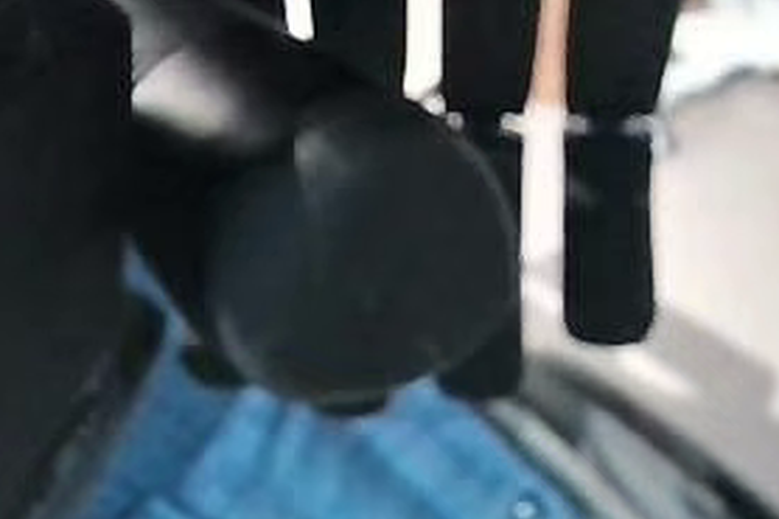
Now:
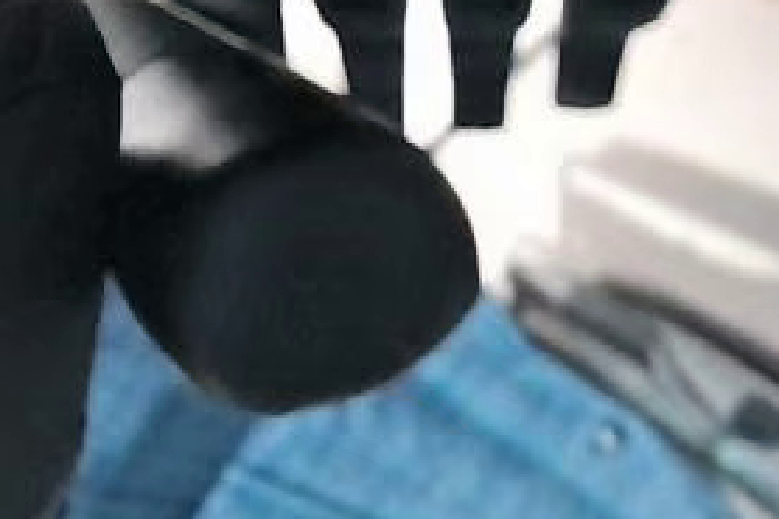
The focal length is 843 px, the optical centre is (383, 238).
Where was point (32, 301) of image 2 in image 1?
on the gripper
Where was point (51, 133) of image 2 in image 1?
on the gripper
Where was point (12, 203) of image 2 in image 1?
on the gripper
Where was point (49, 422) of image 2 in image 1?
on the gripper
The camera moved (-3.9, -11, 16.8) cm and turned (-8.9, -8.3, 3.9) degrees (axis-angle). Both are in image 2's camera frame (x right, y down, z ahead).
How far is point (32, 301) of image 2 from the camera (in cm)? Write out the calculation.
Match in image 1: it moves with the camera, so can't triangulate
Estimated depth: about 7.0 cm
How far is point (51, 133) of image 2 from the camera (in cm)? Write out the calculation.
Match in image 1: it moves with the camera, so can't triangulate
Estimated depth: about 6.6 cm
